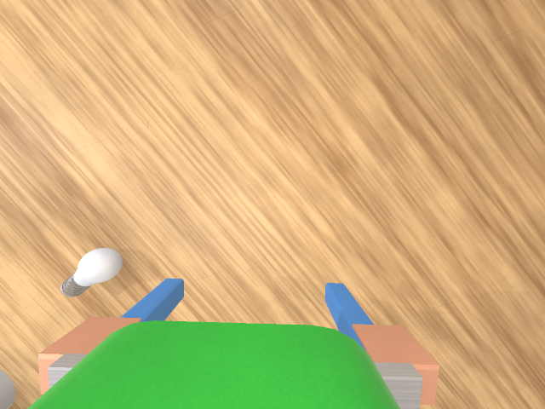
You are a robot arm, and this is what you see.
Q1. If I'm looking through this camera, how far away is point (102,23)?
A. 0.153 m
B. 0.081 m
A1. A.

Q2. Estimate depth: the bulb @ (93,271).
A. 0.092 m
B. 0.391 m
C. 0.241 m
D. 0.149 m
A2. D.

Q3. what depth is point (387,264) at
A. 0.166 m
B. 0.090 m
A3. A.

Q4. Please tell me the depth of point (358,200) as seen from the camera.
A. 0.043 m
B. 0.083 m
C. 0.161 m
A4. C.

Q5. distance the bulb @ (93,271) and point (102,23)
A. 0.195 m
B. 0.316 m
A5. A.

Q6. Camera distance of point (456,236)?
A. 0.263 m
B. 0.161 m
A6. B.

